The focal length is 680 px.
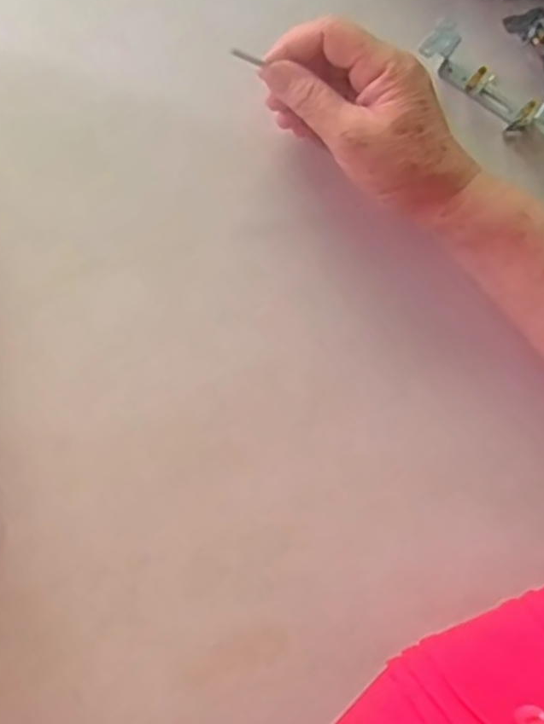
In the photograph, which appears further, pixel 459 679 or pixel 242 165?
pixel 242 165

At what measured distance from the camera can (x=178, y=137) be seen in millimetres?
423

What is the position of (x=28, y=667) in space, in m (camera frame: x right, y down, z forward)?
(-0.132, 0.162, 0.381)

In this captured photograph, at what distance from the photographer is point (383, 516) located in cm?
41.1

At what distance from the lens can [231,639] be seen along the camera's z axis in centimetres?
38.8

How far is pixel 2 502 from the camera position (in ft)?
1.259

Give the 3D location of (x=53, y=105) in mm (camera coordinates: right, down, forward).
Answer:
(-141, -165, 413)

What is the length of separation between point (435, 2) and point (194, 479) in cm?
35.4

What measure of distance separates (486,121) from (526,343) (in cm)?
15.5

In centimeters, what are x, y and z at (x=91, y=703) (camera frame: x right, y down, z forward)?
(-9.7, 17.8, 38.0)

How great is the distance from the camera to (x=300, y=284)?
42.1 cm

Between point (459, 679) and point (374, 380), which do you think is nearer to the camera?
point (459, 679)

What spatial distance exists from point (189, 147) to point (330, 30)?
0.115 metres

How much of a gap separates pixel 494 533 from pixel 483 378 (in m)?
0.088

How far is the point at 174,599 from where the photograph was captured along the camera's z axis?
39.0 cm

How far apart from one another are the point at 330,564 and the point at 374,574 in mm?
24

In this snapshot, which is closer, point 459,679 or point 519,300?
point 459,679

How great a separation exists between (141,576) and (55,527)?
55 mm

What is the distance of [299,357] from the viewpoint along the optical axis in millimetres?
418

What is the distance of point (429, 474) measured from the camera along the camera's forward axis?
16.49 inches

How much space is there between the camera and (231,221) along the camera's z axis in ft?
1.381
